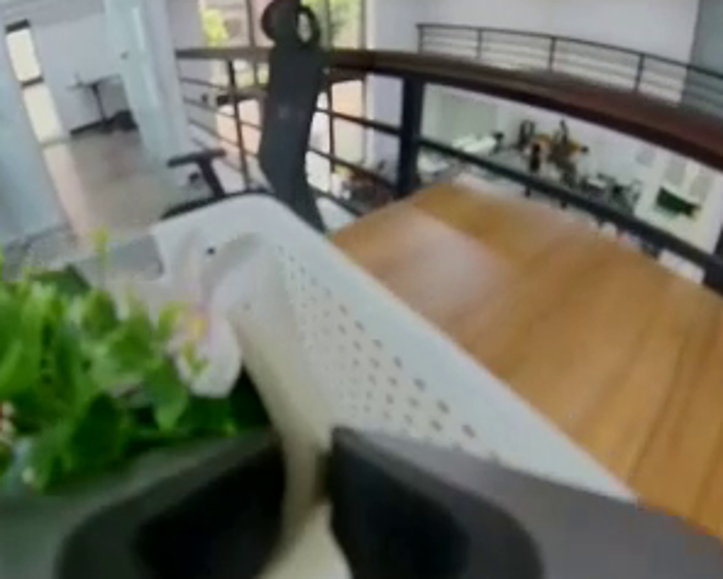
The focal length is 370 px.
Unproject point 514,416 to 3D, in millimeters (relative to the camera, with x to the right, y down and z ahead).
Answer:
(61, 50, 140)

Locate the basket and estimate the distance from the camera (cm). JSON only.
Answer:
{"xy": [423, 372], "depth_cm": 17.0}

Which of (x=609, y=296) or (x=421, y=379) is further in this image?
(x=609, y=296)

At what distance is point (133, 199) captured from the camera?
7.973ft

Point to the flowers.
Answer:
(13, 350)

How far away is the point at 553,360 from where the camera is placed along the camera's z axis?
1.430ft

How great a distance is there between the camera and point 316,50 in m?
0.855

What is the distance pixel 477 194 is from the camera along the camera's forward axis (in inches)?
28.56

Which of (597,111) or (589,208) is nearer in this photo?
(597,111)

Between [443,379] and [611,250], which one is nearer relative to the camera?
[443,379]

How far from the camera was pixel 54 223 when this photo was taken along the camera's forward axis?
76.91 inches

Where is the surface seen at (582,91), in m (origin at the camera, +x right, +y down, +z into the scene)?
(0.446, -0.372, 0.616)

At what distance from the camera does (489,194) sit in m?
0.729

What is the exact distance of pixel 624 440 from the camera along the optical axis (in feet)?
1.169

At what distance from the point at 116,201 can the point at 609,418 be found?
310.4 cm

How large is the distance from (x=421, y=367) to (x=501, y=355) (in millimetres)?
310

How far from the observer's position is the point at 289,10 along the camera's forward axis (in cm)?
86.9

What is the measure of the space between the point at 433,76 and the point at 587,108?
0.399m
